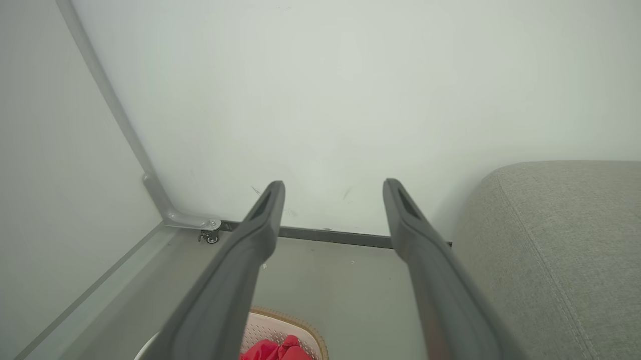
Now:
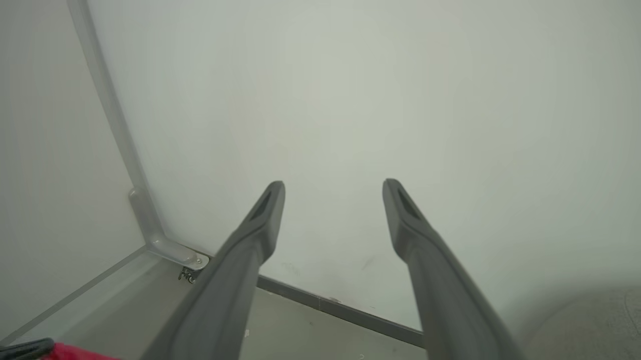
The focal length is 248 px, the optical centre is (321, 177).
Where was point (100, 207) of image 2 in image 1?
[122, 192]
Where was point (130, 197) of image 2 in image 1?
[144, 181]
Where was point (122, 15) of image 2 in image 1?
[115, 26]
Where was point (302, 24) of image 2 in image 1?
[271, 21]
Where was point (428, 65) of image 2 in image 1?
[362, 41]
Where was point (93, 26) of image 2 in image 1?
[87, 38]
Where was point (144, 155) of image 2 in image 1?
[149, 144]
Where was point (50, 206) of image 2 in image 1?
[84, 195]
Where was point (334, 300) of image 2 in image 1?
[327, 229]
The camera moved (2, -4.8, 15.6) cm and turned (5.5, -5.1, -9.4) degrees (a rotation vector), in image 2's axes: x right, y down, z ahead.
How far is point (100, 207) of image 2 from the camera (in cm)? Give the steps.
In image 1: (122, 192)
Lens distortion: too large to triangulate
Estimated depth ≈ 56.0 cm
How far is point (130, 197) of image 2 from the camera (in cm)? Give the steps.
In image 1: (144, 181)
Lens distortion: small
Corrected for the turn = (144, 181) rotated by (-5.5, 5.1, 9.4) degrees = (175, 178)
Shift in x = 175 − 130 = 45 px
Pixels from centre = 175 − 321 = -146 px
Depth = (focal length × move right − pixels from centre × move ahead) ÷ shift = (248 × 2 − (-146) × 15.6) ÷ 45 = (496 − (-2277.6)) ÷ 45 = 2773.6 ÷ 45 = 61.6 cm
